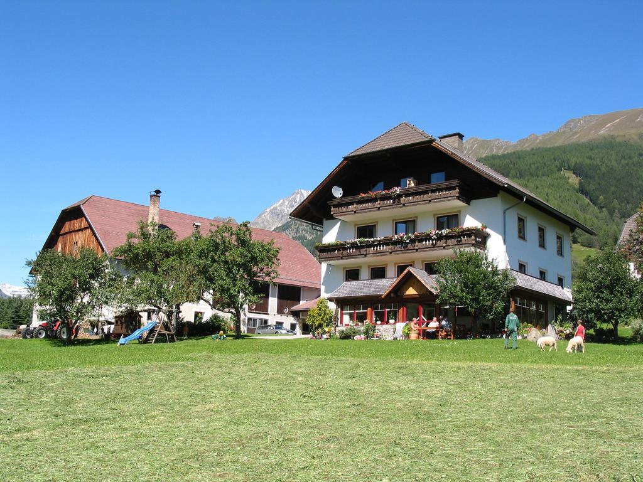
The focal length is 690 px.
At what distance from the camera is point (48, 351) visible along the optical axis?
31.3m

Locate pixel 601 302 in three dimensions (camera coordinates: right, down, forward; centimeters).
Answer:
(1349, 295, 3303)

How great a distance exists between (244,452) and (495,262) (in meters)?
28.6

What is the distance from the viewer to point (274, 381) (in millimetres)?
17844

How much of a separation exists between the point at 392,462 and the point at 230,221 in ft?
106

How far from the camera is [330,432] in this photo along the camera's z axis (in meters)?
12.2

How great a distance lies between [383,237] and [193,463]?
31410 mm

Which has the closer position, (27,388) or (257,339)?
(27,388)

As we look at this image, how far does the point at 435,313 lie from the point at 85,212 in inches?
1208

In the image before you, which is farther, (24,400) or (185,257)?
(185,257)

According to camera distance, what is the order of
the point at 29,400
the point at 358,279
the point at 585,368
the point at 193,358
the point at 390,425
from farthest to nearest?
the point at 358,279 → the point at 193,358 → the point at 585,368 → the point at 29,400 → the point at 390,425

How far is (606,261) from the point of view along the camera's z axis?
33.8 m

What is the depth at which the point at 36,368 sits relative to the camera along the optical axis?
862 inches

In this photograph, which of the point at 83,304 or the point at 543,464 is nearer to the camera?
the point at 543,464

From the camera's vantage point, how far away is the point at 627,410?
1362 cm

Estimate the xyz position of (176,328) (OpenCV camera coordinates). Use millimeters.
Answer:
(-8851, 5333, 41719)

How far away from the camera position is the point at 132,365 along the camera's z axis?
885 inches

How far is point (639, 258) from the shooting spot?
1657 inches

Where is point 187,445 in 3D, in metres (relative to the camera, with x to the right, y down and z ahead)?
(-2.26, 3.44, 11.54)

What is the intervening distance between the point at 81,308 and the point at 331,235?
16.3m

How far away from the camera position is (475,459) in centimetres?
1039

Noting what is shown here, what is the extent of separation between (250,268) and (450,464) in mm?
29630

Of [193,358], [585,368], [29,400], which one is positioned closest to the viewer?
[29,400]
